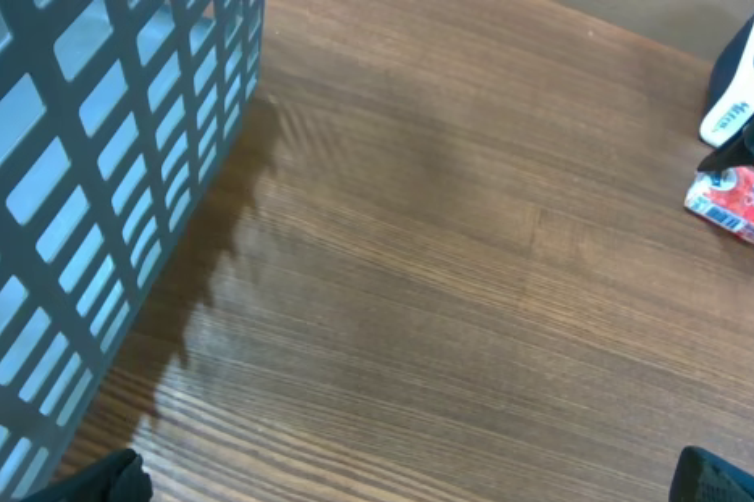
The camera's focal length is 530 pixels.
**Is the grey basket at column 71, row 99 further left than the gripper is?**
Yes

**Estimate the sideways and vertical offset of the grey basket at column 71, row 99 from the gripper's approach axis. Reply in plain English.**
The in-plane displacement from the gripper axis to the grey basket at column 71, row 99 amounts to 0.097 metres left and 0.056 metres up.

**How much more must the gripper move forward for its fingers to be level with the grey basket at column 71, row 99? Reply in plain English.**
Measured along the approach axis, the fingertips are short of the grey basket at column 71, row 99 by 0.087 metres.

